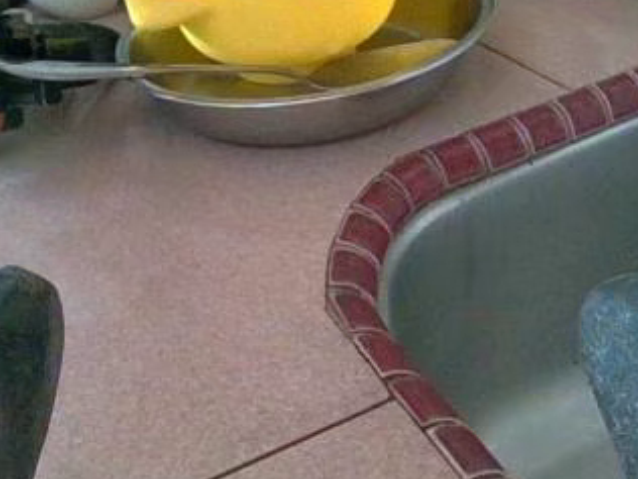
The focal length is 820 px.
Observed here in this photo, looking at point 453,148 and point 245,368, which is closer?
point 245,368

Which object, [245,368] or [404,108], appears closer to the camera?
[245,368]

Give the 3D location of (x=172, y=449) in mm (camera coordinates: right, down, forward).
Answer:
(-38, 54, 207)

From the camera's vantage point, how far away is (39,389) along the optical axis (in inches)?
3.51

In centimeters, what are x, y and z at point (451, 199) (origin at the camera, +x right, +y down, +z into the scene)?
(4.8, -1.5, 30.3)

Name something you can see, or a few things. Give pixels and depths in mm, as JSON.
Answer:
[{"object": "spoon", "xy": [67, 71], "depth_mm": 315}]

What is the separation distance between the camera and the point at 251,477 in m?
0.196

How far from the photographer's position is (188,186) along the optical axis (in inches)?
12.21

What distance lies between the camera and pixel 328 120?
0.299m

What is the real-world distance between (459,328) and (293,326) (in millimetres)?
110

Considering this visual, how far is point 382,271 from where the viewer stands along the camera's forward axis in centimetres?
27.1

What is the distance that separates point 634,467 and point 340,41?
0.272 meters

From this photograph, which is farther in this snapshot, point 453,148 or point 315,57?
point 315,57

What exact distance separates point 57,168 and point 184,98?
0.072 m

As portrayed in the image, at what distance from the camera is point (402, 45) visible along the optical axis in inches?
13.28

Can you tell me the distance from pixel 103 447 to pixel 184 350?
3.8cm

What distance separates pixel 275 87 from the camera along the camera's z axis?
0.343m

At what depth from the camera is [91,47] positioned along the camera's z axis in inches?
13.93
